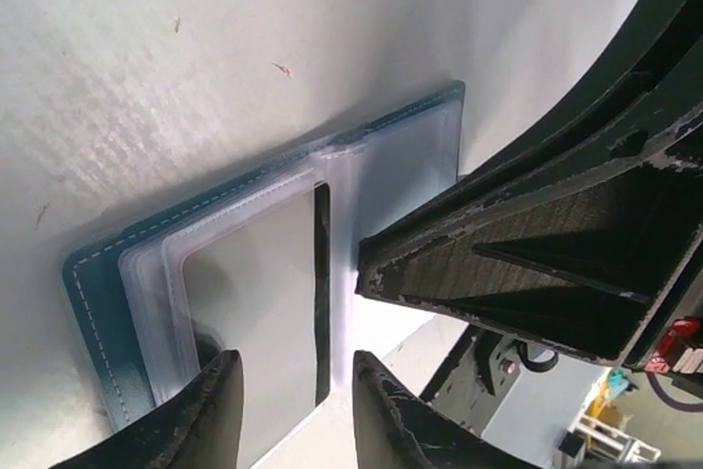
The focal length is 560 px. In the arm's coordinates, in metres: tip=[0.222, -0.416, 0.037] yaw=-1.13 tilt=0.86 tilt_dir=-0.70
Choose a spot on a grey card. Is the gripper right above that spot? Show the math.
Grey card: pixel (260, 292)
Where the gripper would land: (233, 323)
Error right in the picture ≈ 0.011 m
Error up in the picture ≈ 0.006 m
Picture right, in the arm's axes = (cos(yaw), sin(yaw)) = (cos(-1.13), sin(-1.13)) = (0.427, -0.904)
Picture up, in the arm's axes = (-sin(yaw), cos(yaw)) = (0.904, 0.427)
Move = error right * picture right + error up * picture up = 0.011 * (0.427, -0.904) + 0.006 * (0.904, 0.427) = (0.010, -0.007) m
New position = tip + move = (0.222, -0.416) + (0.010, -0.007) = (0.232, -0.423) m
Distance to move = sqrt(0.010^2 + (-0.007)^2) = 0.012 m
Lined up (within 0.02 m)? 0.012 < 0.02, so yes
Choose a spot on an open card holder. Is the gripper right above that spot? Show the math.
Open card holder: pixel (88, 292)
Where the gripper would land: (233, 323)
Error right in the picture ≈ -0.039 m
Error up in the picture ≈ 0.027 m
Picture right, in the arm's axes = (cos(yaw), sin(yaw)) = (cos(-1.13), sin(-1.13)) = (0.427, -0.904)
Picture up, in the arm's axes = (-sin(yaw), cos(yaw)) = (0.904, 0.427)
Move = error right * picture right + error up * picture up = -0.039 * (0.427, -0.904) + 0.027 * (0.904, 0.427) = (0.008, 0.047) m
New position = tip + move = (0.222, -0.416) + (0.008, 0.047) = (0.230, -0.369) m
Distance to move = sqrt(0.008^2 + 0.047^2) = 0.048 m
Lined up (within 0.02 m)? 0.048 >= 0.02, so no
